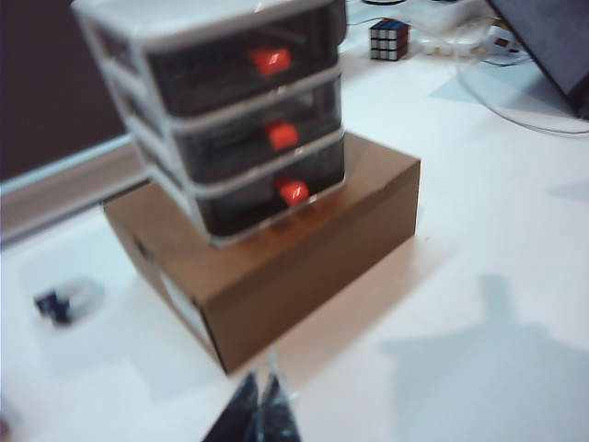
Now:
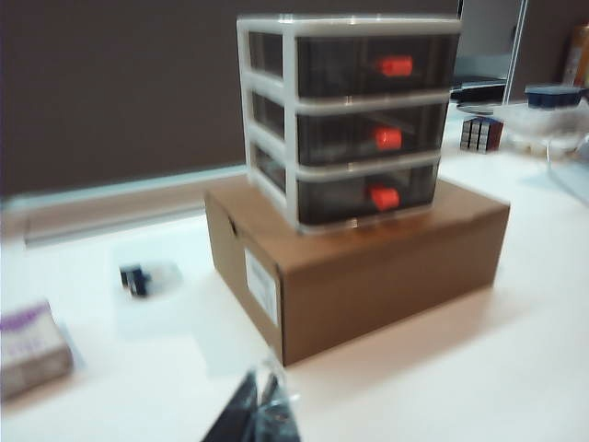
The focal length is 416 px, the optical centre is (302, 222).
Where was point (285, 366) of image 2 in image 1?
[228, 373]
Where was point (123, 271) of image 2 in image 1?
[38, 300]
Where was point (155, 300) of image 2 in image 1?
[80, 324]
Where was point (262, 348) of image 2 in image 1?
[204, 356]
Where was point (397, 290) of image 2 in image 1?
[323, 270]
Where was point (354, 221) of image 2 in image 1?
[268, 220]
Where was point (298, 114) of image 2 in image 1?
[175, 135]
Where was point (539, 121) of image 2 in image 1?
[444, 16]
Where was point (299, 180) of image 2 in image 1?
[198, 198]
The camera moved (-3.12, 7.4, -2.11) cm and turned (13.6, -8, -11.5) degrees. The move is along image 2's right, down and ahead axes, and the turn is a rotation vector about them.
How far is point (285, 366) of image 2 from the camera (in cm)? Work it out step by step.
In image 1: (228, 373)
Lens distortion: small
Without the rotation = (228, 373) rotated by (-13.6, 8, 11.5) degrees = (240, 478)
Parallax in y = 478 - 366 = 112 px
Pixels from centre = 478 - 222 = 256 px
Depth = (focal length * move down - pixels from centre * move ahead) / parallax = (416 * 7.4 - 256 * (-2.11)) / 112 = (3078.4 - (-540.16)) / 112 = 3618.56 / 112 = 32.3 cm
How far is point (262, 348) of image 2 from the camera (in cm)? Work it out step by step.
In image 1: (204, 356)
Lens distortion: small
Without the rotation = (204, 356) rotated by (-13.6, 8, 11.5) degrees = (220, 451)
Parallax in y = 451 - 348 = 103 px
Pixels from centre = 451 - 222 = 229 px
Depth = (focal length * move down - pixels from centre * move ahead) / parallax = (416 * 7.4 - 229 * (-2.11)) / 103 = (3078.4 - (-483.19)) / 103 = 3561.59 / 103 = 34.6 cm
